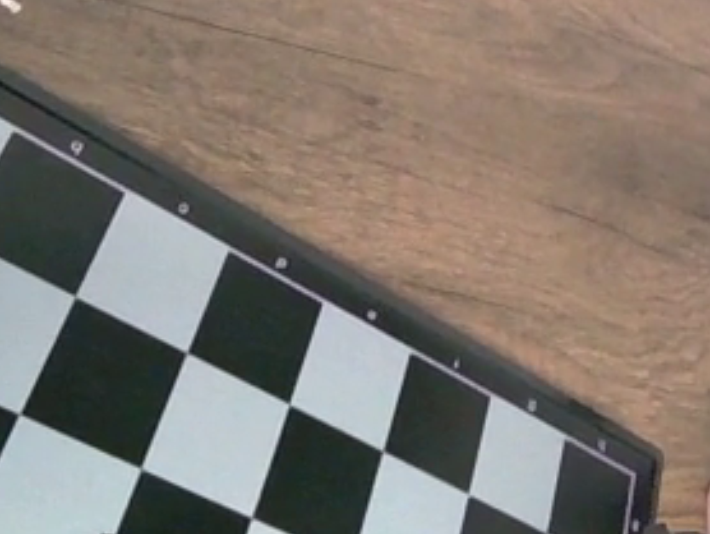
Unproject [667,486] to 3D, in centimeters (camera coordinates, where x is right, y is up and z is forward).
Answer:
(11.4, -8.0, 36.4)

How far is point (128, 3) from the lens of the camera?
0.30 meters

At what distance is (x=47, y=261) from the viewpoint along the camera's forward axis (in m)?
0.24

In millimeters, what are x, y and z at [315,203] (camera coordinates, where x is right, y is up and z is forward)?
(-12, 20, 315)

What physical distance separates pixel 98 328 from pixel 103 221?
0.03 metres

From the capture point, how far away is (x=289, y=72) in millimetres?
323

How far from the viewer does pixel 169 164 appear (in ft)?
0.89

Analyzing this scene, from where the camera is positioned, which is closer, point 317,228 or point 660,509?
point 317,228

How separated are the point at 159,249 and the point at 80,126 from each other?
38 mm

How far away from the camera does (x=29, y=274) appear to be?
242mm

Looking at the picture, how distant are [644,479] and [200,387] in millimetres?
162

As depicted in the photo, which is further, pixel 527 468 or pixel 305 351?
pixel 527 468

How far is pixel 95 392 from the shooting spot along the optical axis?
0.24 meters

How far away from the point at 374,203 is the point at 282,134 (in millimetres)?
38

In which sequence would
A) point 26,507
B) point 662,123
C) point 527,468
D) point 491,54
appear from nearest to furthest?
point 26,507
point 527,468
point 491,54
point 662,123

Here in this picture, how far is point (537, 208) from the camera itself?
36.8 centimetres

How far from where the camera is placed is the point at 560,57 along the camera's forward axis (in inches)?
15.79

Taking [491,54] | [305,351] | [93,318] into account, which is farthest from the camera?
[491,54]

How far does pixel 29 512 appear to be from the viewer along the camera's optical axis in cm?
22.7

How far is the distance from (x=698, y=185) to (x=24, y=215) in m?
0.29

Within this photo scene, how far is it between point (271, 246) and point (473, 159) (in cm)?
10.6

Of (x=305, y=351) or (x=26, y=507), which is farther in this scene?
(x=305, y=351)

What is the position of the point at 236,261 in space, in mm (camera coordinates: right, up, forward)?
(-32, 2, 273)
